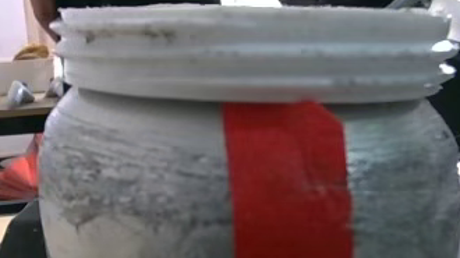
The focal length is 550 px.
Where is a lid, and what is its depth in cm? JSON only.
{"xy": [202, 53], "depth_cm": 5.7}
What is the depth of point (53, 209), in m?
0.062
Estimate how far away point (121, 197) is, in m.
0.057
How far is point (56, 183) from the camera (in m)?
0.062
